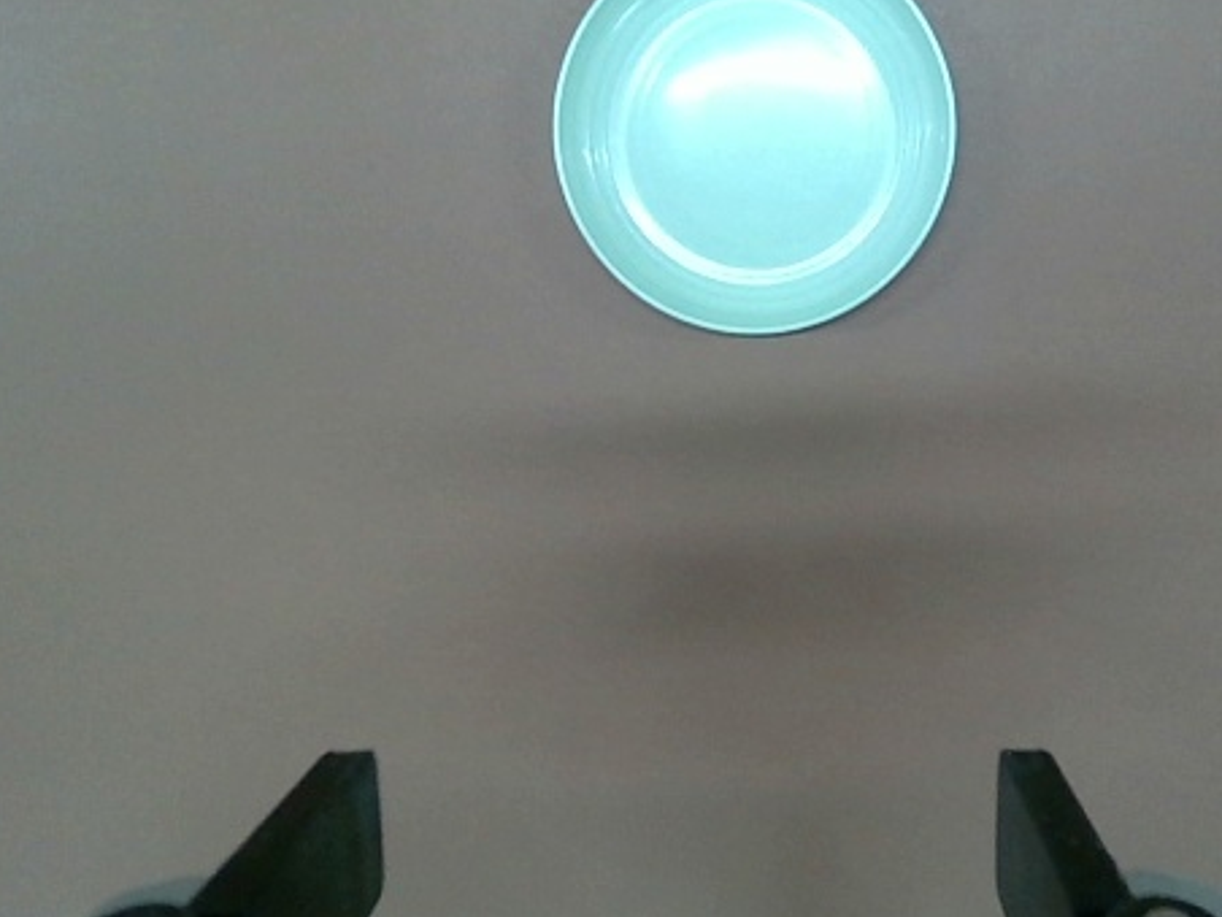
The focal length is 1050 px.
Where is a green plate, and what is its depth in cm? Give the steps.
Location: (752, 87)
Opposite edges: (555, 128), (955, 128)
Size in pixels = 955 - 555 = 400 px
Physical size ≈ 19.7 cm
Depth = focal length * physical size / size in pixels = 1050 * 19.7 / 400 = 51.7 cm
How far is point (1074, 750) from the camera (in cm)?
58.8
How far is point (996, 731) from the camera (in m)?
0.589
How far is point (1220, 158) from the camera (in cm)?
52.6
